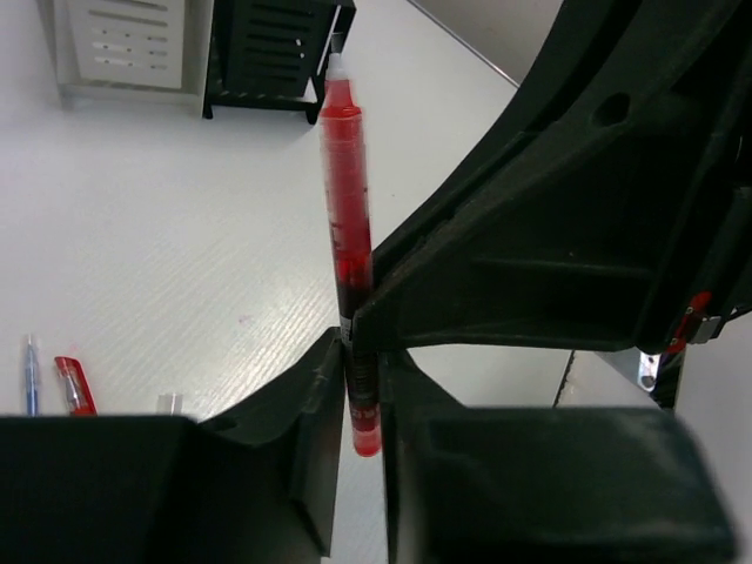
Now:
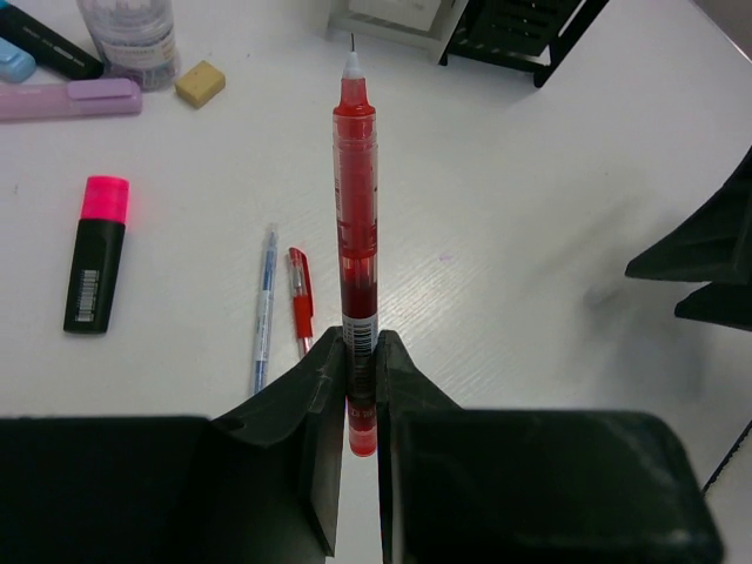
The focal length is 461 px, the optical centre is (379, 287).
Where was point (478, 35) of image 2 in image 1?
[237, 84]
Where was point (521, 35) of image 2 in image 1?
[278, 79]
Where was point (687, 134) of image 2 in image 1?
[460, 143]
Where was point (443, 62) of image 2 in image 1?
[208, 115]
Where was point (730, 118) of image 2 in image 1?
[492, 122]
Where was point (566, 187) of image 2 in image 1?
hidden
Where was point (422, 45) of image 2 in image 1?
[180, 101]
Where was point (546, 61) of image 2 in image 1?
[313, 99]
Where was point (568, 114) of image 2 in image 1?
hidden
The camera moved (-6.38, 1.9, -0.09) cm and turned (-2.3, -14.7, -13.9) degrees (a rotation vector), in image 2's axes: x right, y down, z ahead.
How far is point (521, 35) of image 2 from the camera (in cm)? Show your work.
Match in image 1: (278, 79)
Lens distortion: small
Without the rotation = (278, 79) rotated by (2.3, 14.7, 13.9) degrees = (451, 54)
Shift in x = 451 - 521 = -70 px
Pixels from centre = 451 - 379 = 72 px
Depth = (focal length * move right - pixels from centre * move ahead) / shift = (461 * (-6.38) - 72 * (-0.09)) / (-70) = (-2941.18 - (-6.48)) / (-70) = -2934.7 / (-70) = 41.9 cm
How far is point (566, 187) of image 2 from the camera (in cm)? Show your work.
Match in image 1: hidden, so can't triangulate
Depth by eye ≈ 41.7 cm
